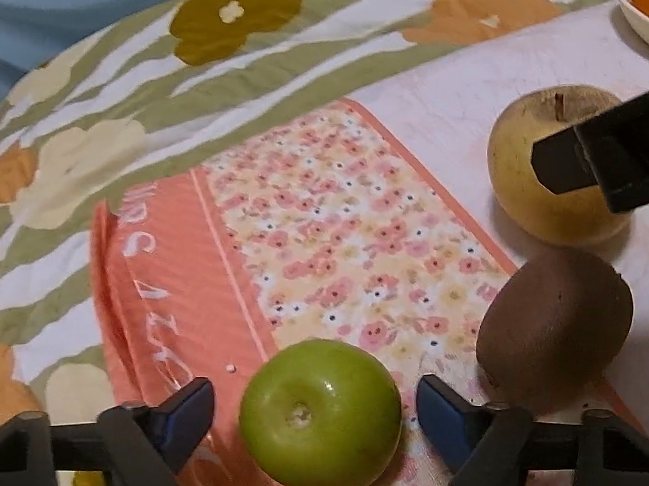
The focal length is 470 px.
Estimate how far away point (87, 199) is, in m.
0.63
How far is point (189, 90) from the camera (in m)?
0.67
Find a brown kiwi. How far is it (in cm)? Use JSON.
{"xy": [554, 322], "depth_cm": 14.0}
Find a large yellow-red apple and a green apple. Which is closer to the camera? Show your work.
Large yellow-red apple: pixel (519, 158), depth ~ 16.2 cm
Green apple: pixel (321, 415), depth ~ 13.3 cm
Compare the depths: 13.3 < 16.2
Answer: green apple
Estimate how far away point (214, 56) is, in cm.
74.3
